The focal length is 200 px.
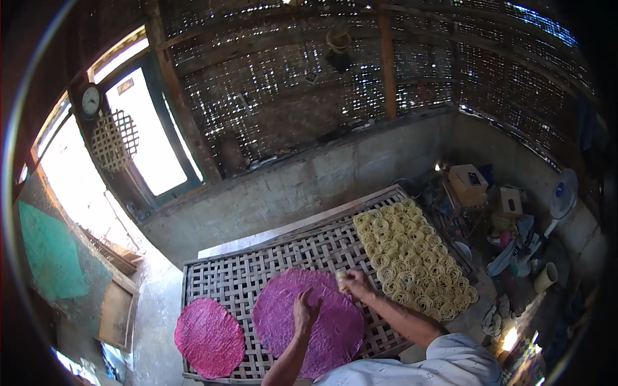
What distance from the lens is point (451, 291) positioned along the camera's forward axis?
0.50m

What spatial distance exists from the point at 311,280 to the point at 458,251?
604mm

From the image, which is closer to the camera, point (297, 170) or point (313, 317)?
point (313, 317)

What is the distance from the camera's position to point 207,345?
18.81 inches

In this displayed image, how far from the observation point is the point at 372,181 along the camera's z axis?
1.73m

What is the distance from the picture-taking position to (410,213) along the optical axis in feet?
2.60

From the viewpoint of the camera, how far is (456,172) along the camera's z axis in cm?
107.3

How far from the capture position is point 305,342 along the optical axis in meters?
0.41

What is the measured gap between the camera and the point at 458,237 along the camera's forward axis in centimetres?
125.2

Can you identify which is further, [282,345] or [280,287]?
[280,287]

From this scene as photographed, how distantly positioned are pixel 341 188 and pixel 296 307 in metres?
1.22

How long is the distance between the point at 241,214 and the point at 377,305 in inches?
45.53

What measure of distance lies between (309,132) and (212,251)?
101.0 cm

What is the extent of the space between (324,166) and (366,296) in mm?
1071

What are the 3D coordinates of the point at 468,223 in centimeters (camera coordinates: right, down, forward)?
(138.3, 28.6, 129.4)

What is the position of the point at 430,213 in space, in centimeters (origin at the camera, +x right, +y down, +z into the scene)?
(105.3, 20.0, 148.8)

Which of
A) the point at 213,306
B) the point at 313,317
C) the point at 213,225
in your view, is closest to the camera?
the point at 313,317

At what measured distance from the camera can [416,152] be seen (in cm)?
176.9

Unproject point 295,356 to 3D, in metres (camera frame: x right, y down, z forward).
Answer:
(-0.036, 0.423, 0.370)

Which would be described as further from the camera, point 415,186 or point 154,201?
point 415,186

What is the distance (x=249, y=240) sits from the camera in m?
0.94

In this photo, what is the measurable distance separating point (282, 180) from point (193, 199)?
625 mm

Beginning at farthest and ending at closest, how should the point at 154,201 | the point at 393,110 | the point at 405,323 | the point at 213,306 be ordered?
the point at 393,110
the point at 154,201
the point at 213,306
the point at 405,323
